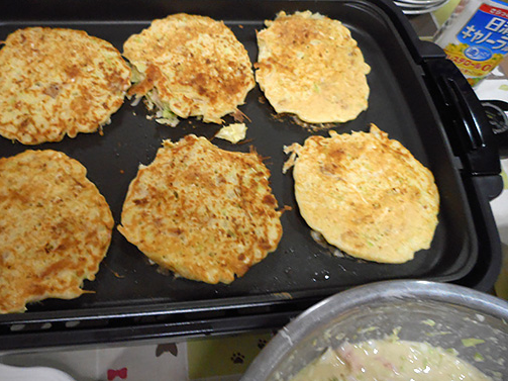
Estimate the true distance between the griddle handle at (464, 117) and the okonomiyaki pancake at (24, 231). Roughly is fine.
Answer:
Approx. 42 cm
